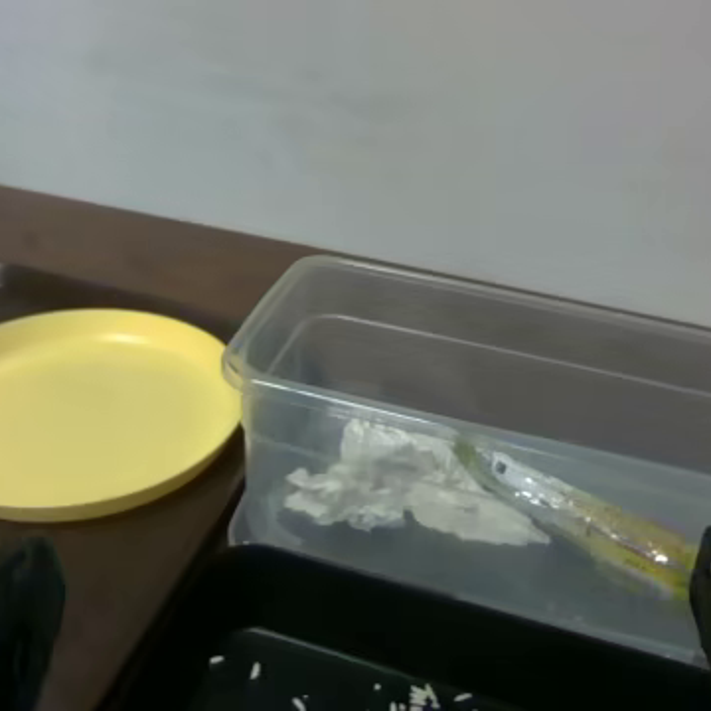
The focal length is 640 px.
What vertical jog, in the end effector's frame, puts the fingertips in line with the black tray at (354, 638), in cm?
Shift 14.0 centimeters down.
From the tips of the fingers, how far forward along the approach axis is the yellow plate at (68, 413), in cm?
Roughly 24.5 centimeters.
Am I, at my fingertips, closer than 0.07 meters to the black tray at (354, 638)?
No
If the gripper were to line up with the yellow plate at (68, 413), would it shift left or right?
Left, judging by the image.
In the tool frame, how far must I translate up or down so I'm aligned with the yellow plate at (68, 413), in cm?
Move the gripper 11.3 centimeters down.
